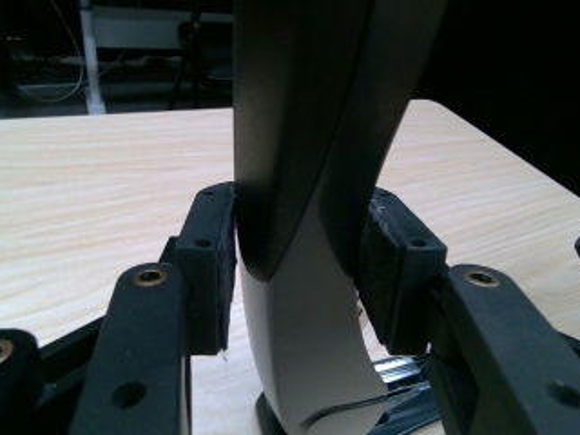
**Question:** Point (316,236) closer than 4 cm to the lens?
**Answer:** No

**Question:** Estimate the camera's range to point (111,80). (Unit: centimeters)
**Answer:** 176 cm

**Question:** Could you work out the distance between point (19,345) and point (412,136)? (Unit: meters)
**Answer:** 0.54 m

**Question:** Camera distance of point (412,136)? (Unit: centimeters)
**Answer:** 54 cm

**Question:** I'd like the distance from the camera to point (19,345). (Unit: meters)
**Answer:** 0.06 m

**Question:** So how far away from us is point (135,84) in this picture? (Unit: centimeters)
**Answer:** 179 cm

